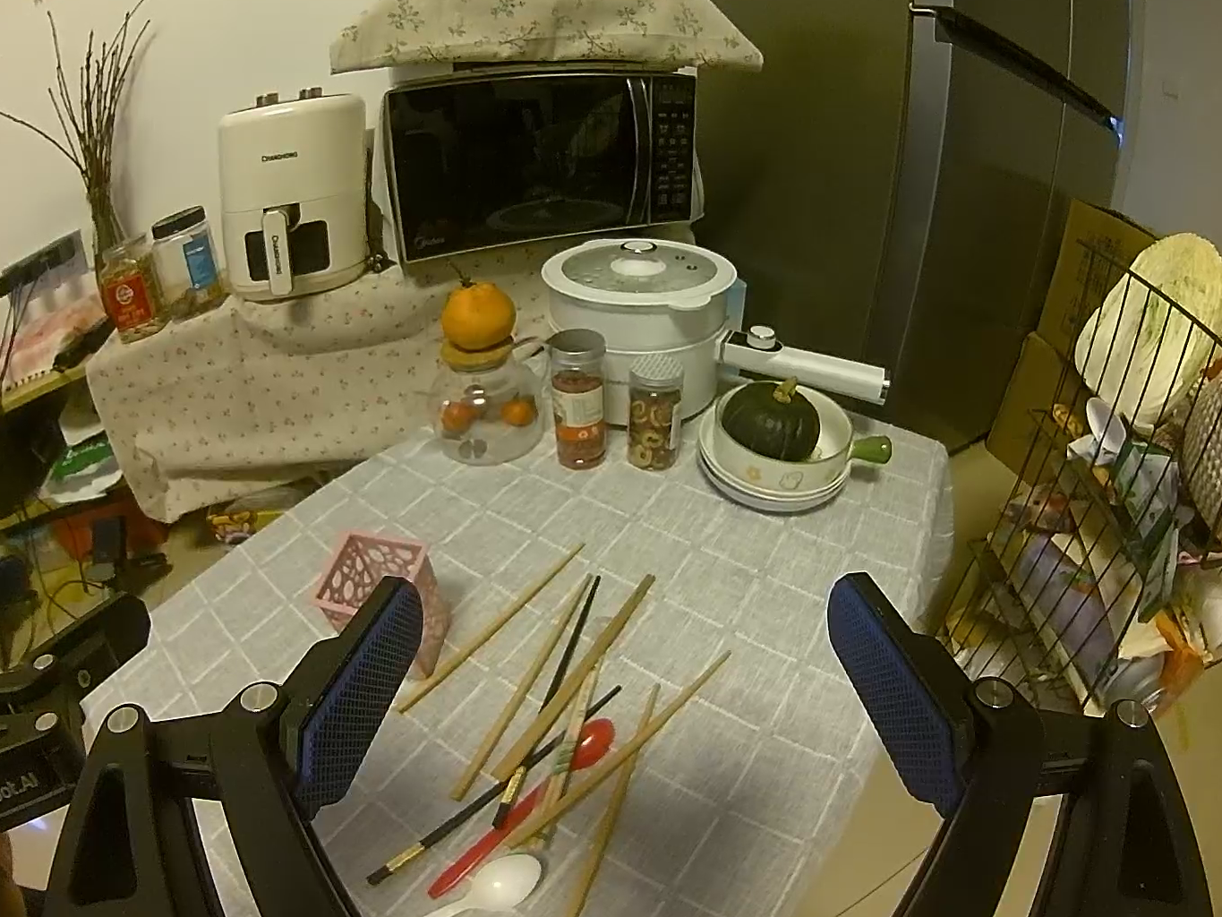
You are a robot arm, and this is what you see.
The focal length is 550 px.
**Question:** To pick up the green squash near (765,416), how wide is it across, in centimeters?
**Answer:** 10

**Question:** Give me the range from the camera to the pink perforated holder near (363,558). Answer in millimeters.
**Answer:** 396

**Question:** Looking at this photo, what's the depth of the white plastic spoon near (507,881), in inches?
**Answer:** 10

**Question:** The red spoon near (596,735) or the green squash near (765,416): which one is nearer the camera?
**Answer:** red spoon

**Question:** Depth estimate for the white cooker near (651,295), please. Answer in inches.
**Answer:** 22

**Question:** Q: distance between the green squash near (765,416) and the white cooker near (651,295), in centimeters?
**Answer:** 17

